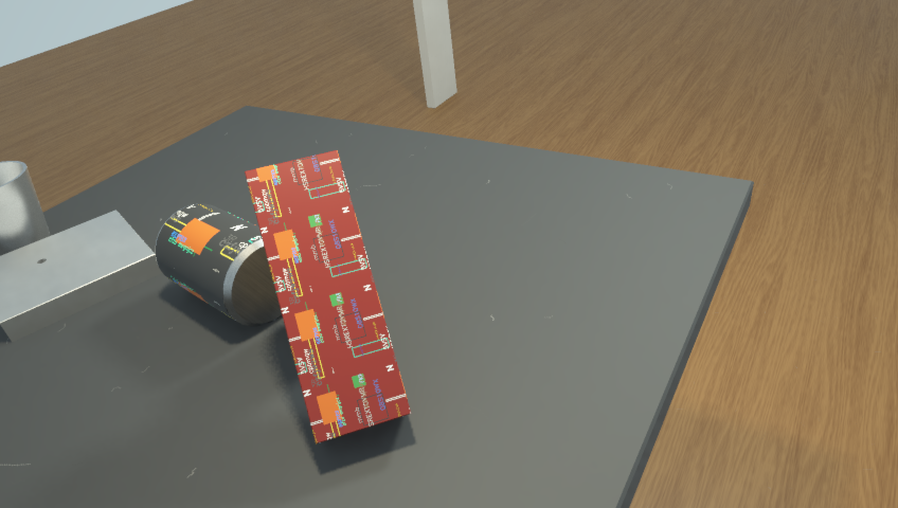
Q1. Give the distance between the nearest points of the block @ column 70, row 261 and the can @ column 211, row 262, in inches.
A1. ~1.8 in.

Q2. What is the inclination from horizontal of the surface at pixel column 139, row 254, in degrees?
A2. ~1 degree.

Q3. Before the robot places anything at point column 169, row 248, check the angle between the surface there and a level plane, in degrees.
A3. ~54 degrees.

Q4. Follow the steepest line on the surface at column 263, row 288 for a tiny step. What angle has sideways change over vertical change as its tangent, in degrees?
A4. ~0 degrees.

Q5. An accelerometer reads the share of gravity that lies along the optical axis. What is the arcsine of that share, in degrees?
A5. ~35 degrees.

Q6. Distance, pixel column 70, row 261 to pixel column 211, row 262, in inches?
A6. ~7.9 in.

